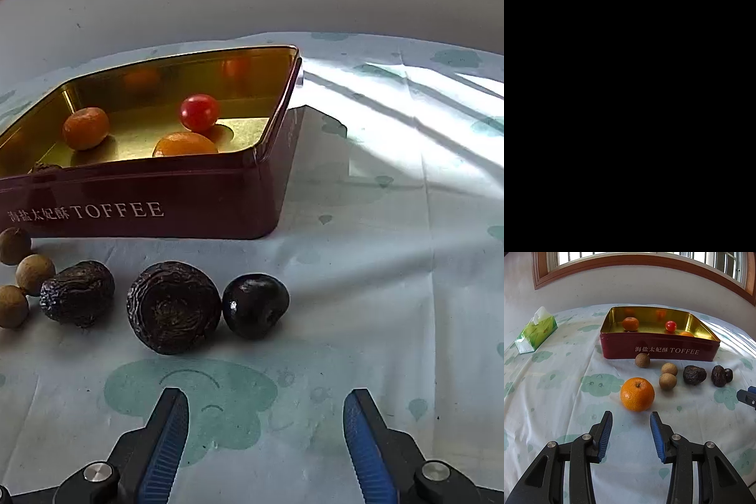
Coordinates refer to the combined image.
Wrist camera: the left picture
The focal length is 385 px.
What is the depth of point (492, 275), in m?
0.163
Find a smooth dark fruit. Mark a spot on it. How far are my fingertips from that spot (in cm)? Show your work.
Where the fingertips would meet: pixel (268, 404), depth ≈ 12.9 cm
Smooth dark fruit: pixel (255, 305), depth ≈ 14.9 cm
Ahead = object depth - fingertip depth = 14.9 - 12.9 = 2.0 cm
Right of the fingertips ≈ -0.5 cm
Down from the fingertips ≈ -3.4 cm
Straight-line distance = √(ahead² + right² + down²) = √(2.0² + (-0.5)² + (-3.4)²) = 4.0 cm
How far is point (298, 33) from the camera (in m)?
0.410
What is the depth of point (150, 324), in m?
0.148
